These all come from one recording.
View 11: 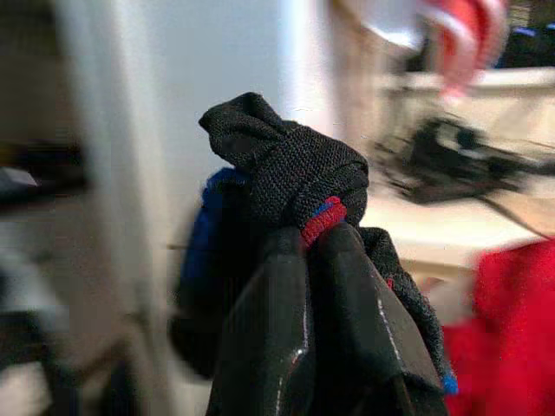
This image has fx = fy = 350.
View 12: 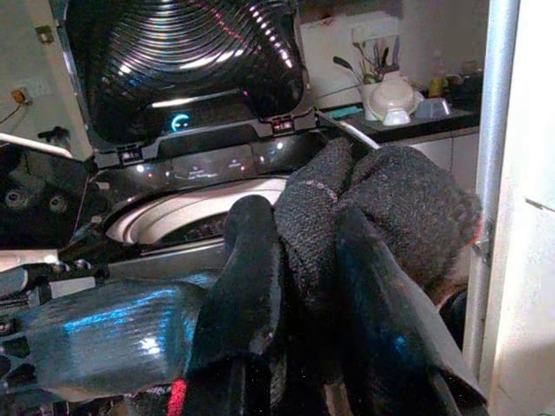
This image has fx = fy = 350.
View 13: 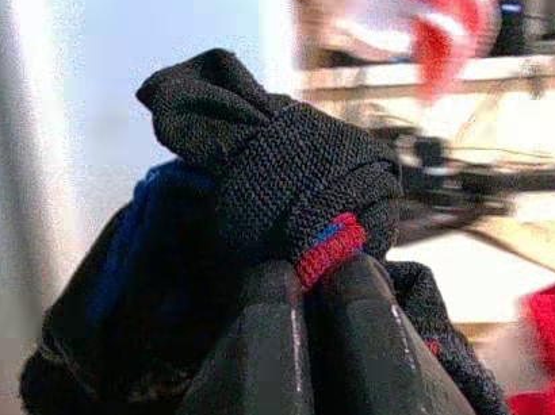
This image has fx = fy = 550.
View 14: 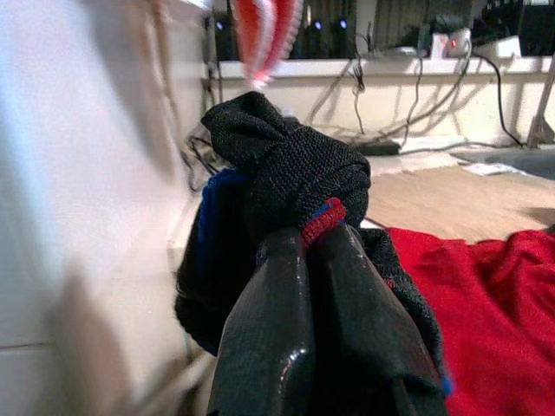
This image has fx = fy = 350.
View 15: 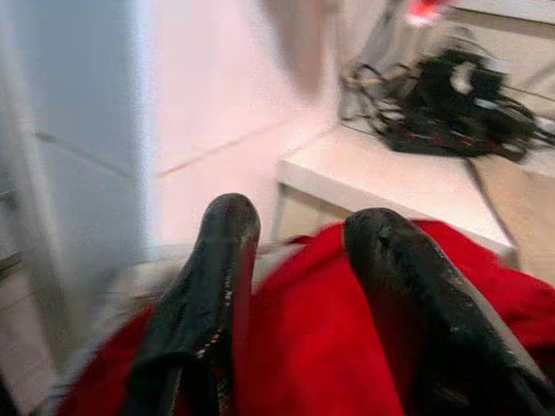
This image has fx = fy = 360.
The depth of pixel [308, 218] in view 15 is 44.3cm.
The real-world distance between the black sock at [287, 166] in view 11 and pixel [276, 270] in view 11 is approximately 3.5cm.
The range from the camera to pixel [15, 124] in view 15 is 28.2cm.
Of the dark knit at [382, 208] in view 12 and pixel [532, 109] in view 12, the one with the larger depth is pixel [532, 109] in view 12.
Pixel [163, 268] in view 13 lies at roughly 11.3cm from the camera.
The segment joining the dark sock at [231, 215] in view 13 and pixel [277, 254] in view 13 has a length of 1.0cm.
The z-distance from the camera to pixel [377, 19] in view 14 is 83.8cm.
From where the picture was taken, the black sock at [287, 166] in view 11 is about 9.4cm away.
